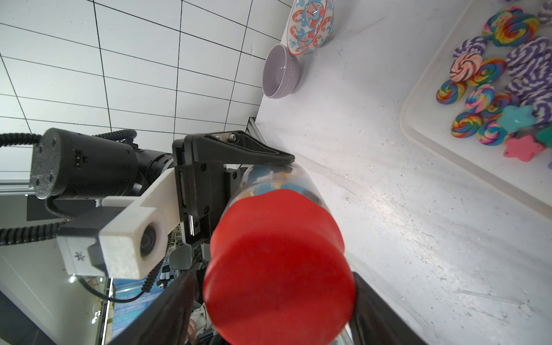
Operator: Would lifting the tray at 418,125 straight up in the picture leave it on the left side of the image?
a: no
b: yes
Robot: a
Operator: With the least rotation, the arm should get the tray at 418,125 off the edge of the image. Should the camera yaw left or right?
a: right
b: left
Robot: b
